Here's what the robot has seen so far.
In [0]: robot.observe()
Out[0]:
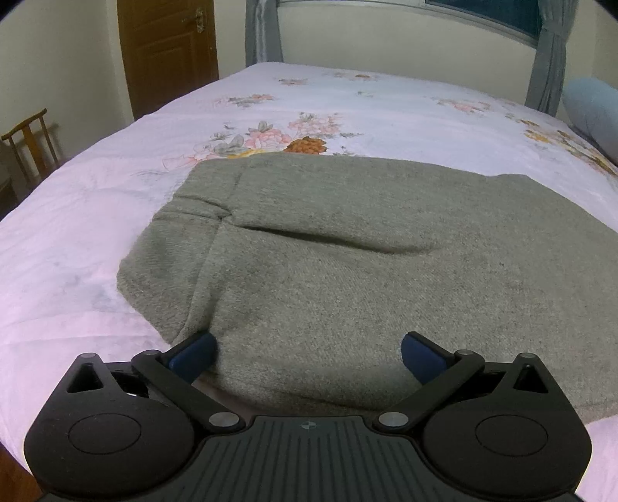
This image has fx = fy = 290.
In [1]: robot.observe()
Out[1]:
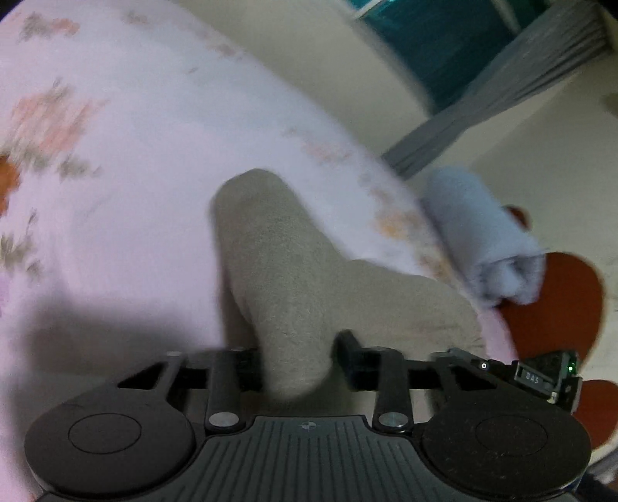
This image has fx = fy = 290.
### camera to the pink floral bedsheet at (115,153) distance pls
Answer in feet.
~0.5 ft

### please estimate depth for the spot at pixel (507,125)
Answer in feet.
~4.7 ft

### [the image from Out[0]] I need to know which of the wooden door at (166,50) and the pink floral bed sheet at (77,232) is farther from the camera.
The wooden door

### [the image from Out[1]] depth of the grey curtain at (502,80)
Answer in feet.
~3.7 ft

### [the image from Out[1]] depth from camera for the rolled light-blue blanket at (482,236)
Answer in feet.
~2.8 ft

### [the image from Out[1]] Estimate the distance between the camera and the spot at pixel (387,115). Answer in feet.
~4.7 ft

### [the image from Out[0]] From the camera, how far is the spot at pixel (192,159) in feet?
~1.1 ft

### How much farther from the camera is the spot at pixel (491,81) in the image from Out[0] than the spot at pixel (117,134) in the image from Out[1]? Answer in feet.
3.4 ft

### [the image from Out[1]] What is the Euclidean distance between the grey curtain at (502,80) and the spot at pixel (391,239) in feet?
~5.1 ft

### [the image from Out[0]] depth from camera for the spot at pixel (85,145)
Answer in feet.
~4.7 ft

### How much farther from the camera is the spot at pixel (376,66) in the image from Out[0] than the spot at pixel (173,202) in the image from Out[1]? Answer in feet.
3.8 ft

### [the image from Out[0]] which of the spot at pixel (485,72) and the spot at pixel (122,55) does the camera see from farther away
The spot at pixel (122,55)

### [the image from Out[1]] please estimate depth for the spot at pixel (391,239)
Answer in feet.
~1.7 ft

